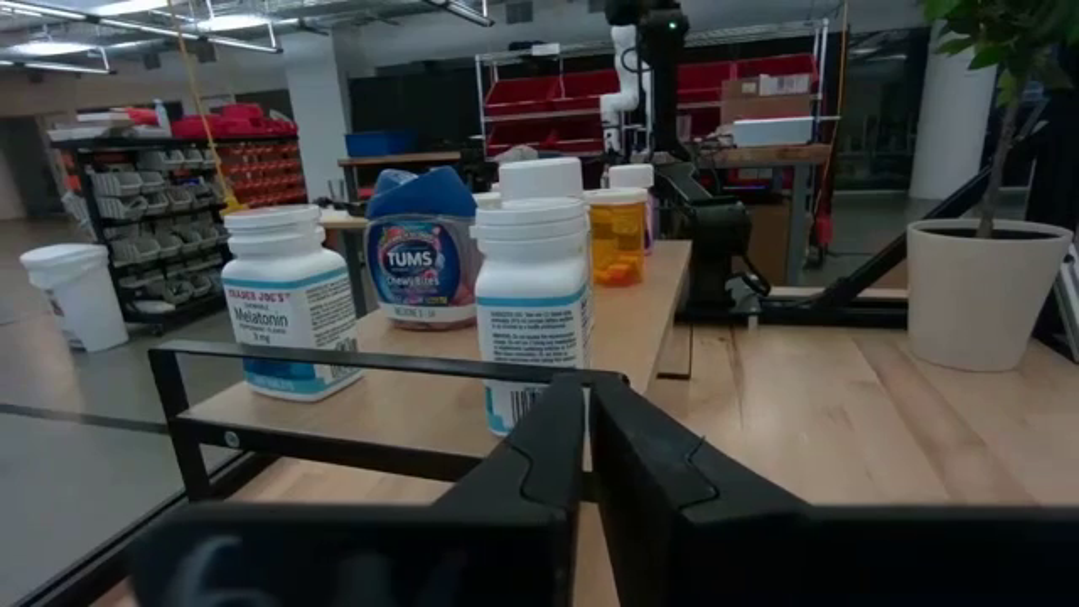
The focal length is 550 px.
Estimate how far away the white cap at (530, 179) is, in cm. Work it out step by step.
Real size ≈ 4.1 cm
Edge pixels: (499, 181), (580, 176)
Size in the image = √((580 − 499)² + (181 − 176)²) = 81 px
Depth = focal length × real size / size in the image = 550 × 4.1 / 81 = 27.8 cm
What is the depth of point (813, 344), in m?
0.65
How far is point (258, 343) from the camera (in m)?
0.24
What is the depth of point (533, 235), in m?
0.18
